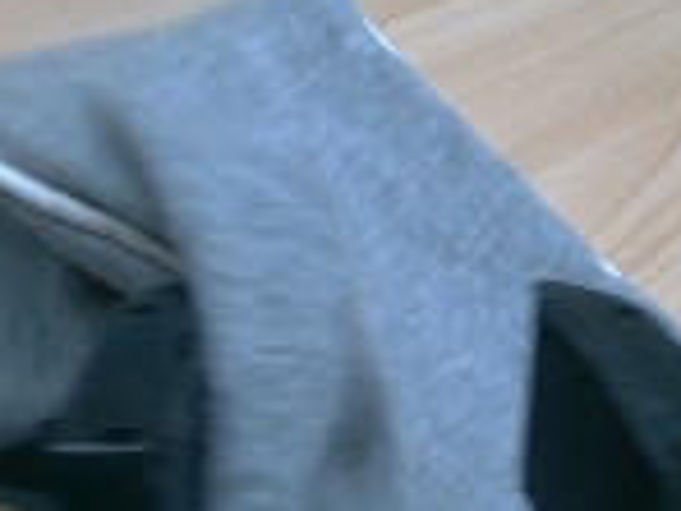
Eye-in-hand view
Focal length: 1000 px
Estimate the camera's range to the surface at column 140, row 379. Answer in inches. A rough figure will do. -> Approx. 3 inches.
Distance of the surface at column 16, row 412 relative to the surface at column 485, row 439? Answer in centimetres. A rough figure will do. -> Approx. 8 centimetres.
